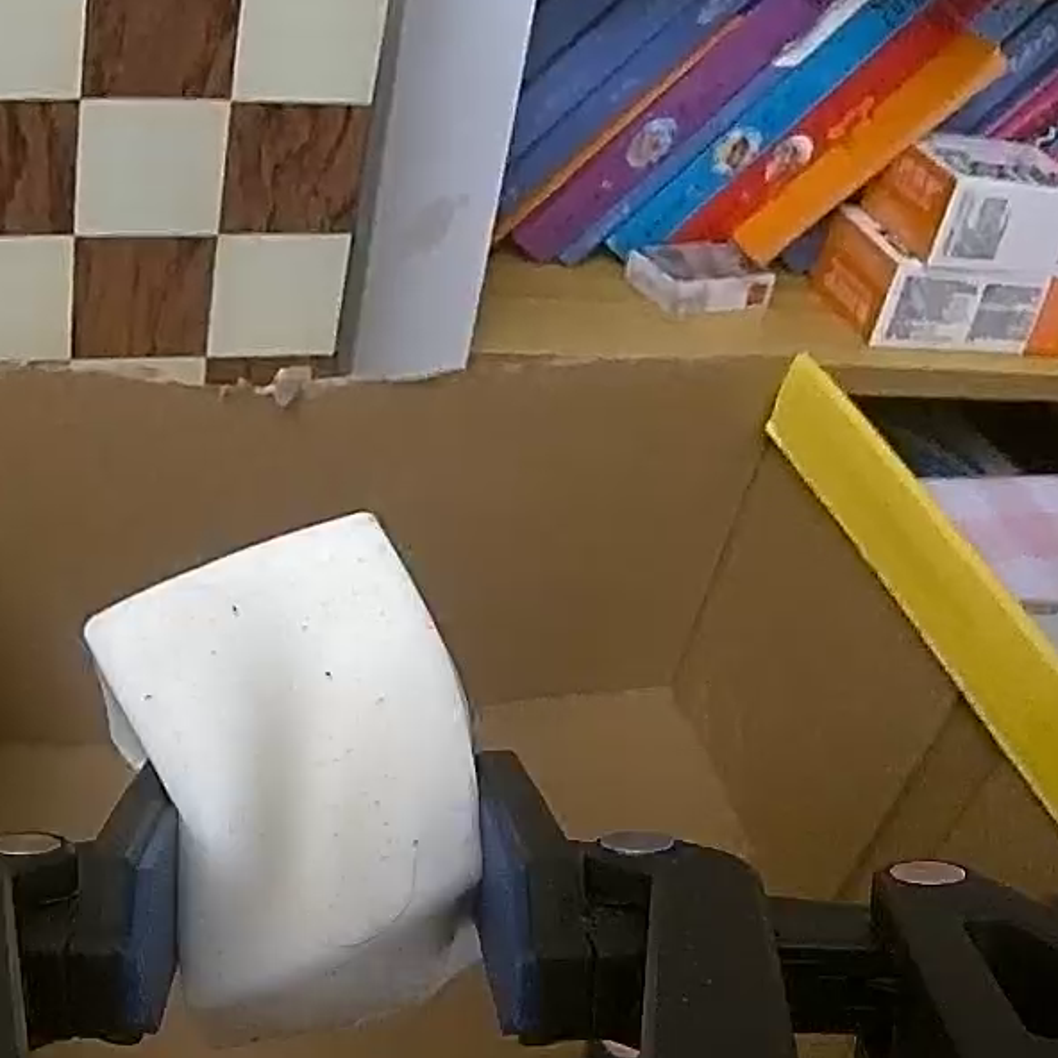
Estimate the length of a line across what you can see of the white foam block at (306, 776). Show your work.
Actual span ≈ 5.6 cm
Edge pixels: (243, 550), (373, 1016)
Span in the image = √((373 - 243)² + (1016 - 550)²) = 484 px
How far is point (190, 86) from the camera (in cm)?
25.9
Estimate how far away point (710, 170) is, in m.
0.508
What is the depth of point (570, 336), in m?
0.475
